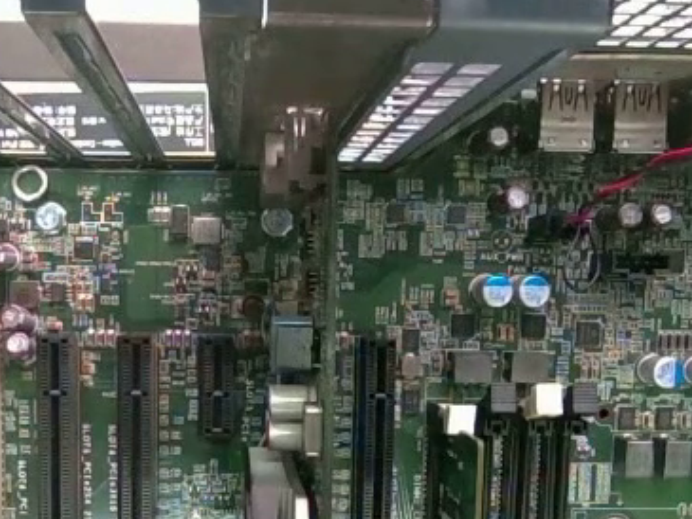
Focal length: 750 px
<question>Range to the motherboard @ [207, 273]?</question>
<answer>0.192 m.</answer>
<question>Give the depth of the spot at pixel [205, 55] relative to the camera.</question>
<answer>0.104 m.</answer>
<question>is the spot at pixel [222, 256] closer than 0.14 m to the camera</question>
<answer>No.</answer>
<question>how far between the spot at pixel [222, 256] and the motherboard @ [207, 273]</question>
<answer>0.006 m.</answer>
<question>What's the distance from my viewpoint to the spot at pixel [44, 330]?</question>
<answer>0.184 m.</answer>
<question>How far would I have to move to get from the spot at pixel [419, 393] to the spot at pixel [182, 235] in a straight line?</question>
<answer>0.075 m.</answer>
<question>Estimate depth: the spot at pixel [664, 178].</question>
<answer>0.209 m.</answer>
